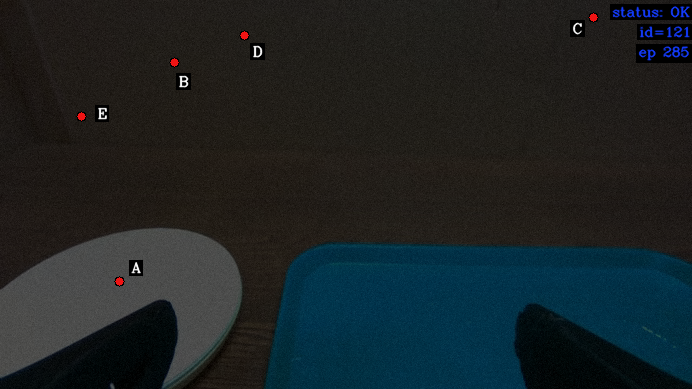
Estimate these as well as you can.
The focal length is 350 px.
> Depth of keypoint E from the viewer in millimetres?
595
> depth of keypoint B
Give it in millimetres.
553
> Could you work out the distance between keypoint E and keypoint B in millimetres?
201
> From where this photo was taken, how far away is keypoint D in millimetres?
534
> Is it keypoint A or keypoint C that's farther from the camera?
keypoint C
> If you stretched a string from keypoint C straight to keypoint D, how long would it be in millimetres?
527
